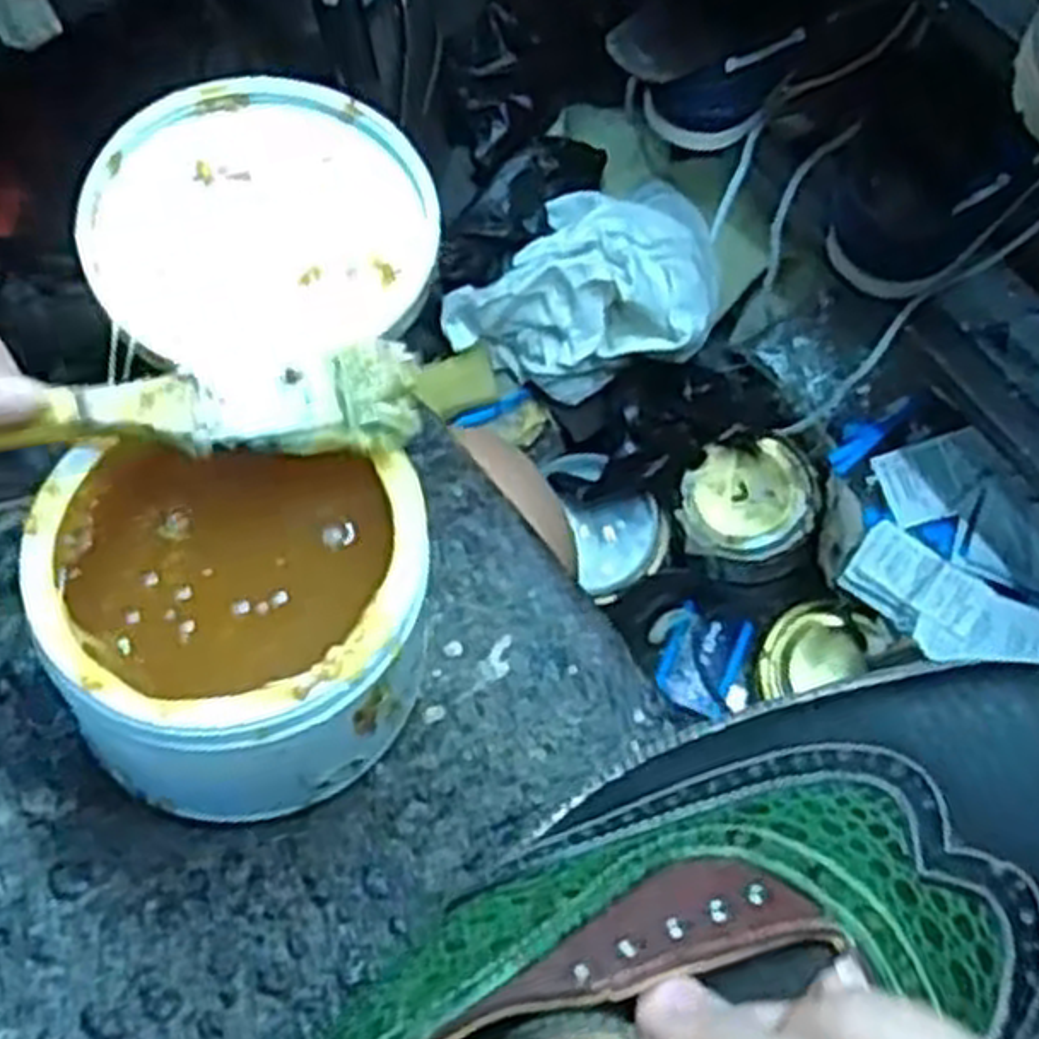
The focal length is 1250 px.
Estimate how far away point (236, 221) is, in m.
0.391
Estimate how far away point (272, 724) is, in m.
0.317
